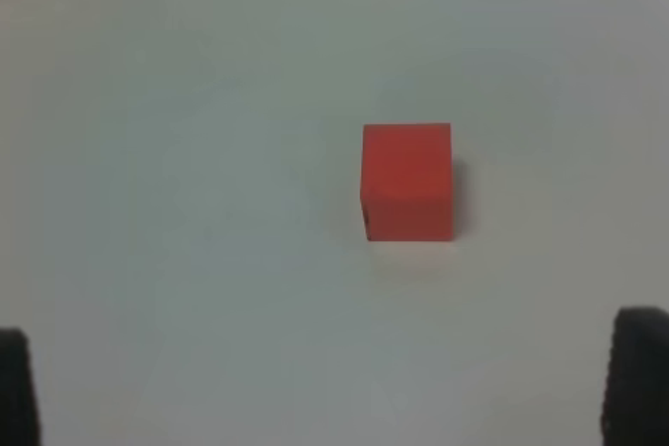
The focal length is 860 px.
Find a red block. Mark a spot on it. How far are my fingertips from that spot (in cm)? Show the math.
Where the fingertips would meet: pixel (301, 357), depth ≈ 12.0 cm
Red block: pixel (408, 181), depth ≈ 37.6 cm
Ahead = object depth - fingertip depth = 37.6 - 12.0 = 25.6 cm
Right of the fingertips ≈ 5.2 cm
Down from the fingertips ≈ -1.3 cm
Total distance = √(ahead² + right² + down²) = √(25.6² + 5.2² + (-1.3)²) = 26.2 cm
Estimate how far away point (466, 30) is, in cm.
47.9
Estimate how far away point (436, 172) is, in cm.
37.6
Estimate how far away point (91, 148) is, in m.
0.46
